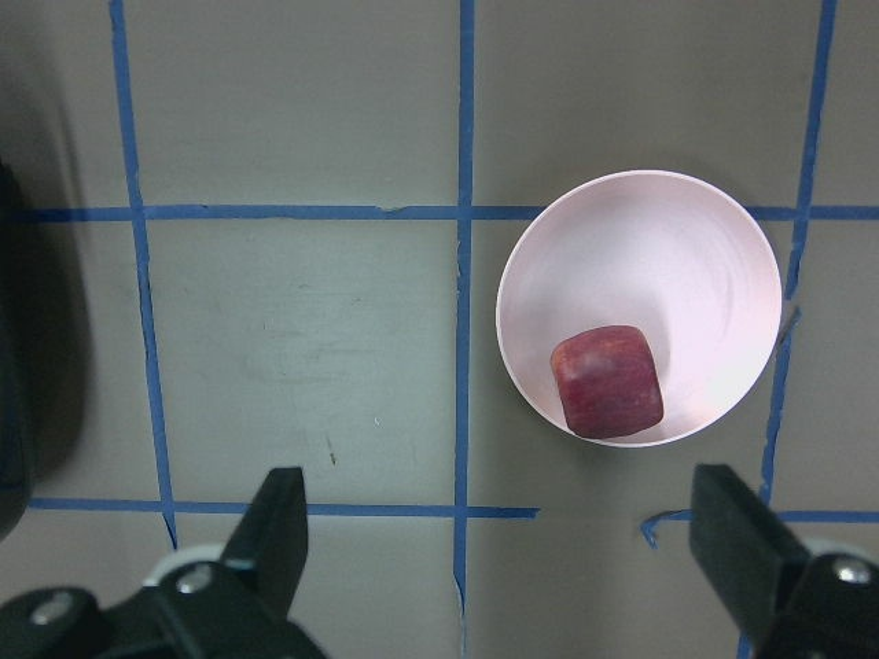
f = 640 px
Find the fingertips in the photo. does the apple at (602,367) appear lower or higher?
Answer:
Higher.
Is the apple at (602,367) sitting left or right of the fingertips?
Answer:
Right.
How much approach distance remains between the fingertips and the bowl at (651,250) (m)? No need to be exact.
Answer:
0.32 meters.
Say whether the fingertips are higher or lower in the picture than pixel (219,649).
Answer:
Higher.
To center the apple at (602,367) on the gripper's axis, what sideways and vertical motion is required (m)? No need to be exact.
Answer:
Right by 0.08 meters, then down by 0.04 meters.
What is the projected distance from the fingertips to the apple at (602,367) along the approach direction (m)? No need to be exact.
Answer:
0.25 meters.
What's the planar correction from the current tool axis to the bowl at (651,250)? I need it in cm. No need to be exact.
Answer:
Right by 12 centimeters, then up by 3 centimeters.
